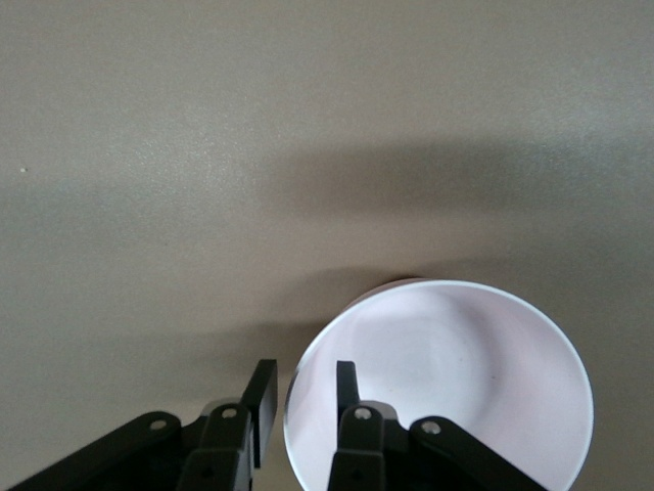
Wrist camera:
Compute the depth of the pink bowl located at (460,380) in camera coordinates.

It's roughly 191 millimeters from the lens.

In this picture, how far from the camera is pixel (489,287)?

It's 142 millimeters away.

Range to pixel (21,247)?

It's roughly 187 millimeters from the lens.

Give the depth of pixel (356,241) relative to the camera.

It's 185 millimeters away.

